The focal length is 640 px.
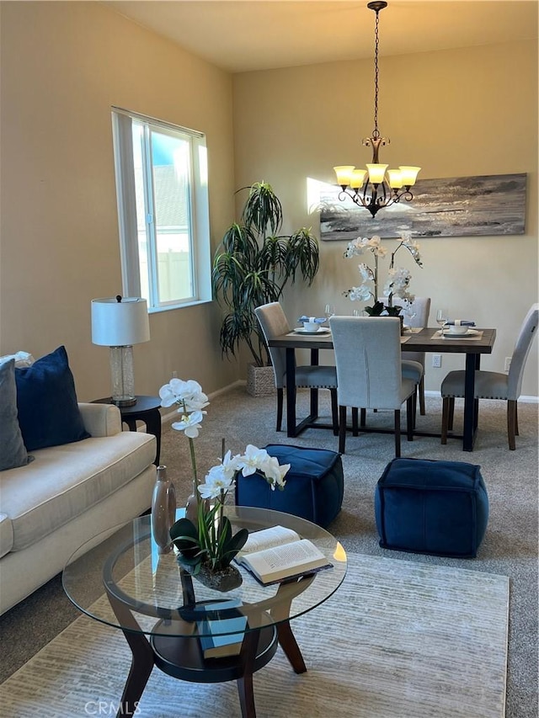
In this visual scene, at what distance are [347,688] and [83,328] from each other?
9.22 ft

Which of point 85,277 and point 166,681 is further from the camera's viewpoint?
point 85,277

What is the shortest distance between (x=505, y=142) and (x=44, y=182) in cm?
369

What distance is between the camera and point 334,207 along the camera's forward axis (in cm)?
583

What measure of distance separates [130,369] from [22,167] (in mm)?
1268

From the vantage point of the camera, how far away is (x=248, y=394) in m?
5.98

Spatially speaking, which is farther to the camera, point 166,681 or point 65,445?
point 65,445

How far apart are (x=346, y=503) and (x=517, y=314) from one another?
2912mm

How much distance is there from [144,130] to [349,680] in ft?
13.5

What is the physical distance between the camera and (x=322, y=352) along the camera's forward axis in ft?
20.2

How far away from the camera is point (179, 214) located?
5.50 metres

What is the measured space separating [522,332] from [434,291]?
1.60m

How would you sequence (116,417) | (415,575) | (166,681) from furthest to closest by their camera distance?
(116,417) > (415,575) > (166,681)

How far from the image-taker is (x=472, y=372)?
4152mm

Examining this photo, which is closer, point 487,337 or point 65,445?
point 65,445

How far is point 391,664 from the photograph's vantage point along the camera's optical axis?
2.12 meters

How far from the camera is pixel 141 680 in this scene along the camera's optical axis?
6.17ft

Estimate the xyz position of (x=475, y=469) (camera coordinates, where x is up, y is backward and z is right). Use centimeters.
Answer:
(-52, -300, 96)

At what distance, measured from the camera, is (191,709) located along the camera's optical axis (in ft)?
6.37

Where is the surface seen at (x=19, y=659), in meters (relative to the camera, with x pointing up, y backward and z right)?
(-1.03, -2.20, -0.86)

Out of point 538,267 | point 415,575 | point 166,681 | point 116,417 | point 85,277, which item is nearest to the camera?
point 166,681

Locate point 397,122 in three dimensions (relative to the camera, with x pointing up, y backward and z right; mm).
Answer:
(2042, -5543, 1108)

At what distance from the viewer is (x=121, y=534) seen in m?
2.23
